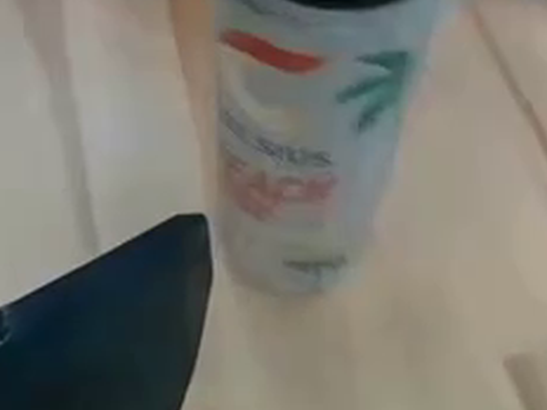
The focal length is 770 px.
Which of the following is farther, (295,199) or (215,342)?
(215,342)

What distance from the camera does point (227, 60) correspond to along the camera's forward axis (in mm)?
187

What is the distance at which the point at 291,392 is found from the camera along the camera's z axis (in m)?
0.274

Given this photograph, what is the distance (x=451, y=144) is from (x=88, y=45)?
0.529 feet

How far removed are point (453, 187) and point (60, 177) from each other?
0.507 feet

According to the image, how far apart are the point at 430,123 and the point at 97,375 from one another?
0.878ft

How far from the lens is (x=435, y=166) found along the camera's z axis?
0.319m

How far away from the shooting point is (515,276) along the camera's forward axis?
0.972 ft

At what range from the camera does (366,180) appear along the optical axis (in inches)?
8.78

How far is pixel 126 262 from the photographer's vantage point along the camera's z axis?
94mm

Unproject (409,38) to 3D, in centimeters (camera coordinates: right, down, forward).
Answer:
(3.1, -3.8, 17.2)

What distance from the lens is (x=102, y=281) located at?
88 millimetres

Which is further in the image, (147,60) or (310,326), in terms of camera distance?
(147,60)

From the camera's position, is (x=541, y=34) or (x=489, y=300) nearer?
(x=489, y=300)

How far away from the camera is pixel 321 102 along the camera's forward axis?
0.602 ft

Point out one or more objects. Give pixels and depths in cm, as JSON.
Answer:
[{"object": "slim can", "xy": [302, 69], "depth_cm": 17.4}]

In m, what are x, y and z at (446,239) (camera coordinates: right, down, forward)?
(0.069, 0.013, 0.303)

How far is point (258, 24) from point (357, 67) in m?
0.024
